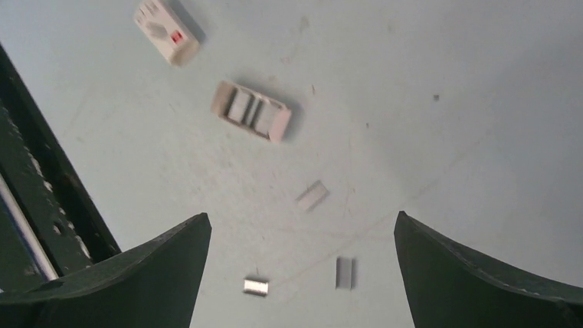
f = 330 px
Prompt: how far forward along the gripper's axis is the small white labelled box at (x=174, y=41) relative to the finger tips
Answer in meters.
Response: Around 0.187 m

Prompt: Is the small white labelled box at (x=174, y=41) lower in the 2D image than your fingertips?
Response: No

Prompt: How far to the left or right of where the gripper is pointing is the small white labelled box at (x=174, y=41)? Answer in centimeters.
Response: Left by 10.8 cm

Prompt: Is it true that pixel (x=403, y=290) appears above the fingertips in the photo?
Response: No

